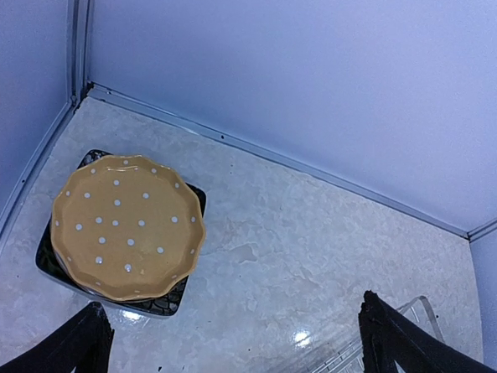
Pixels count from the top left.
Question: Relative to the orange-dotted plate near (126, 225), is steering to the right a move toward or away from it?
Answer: away from

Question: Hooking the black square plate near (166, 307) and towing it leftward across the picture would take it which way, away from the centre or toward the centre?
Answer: away from the centre

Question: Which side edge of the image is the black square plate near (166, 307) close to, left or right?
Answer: left

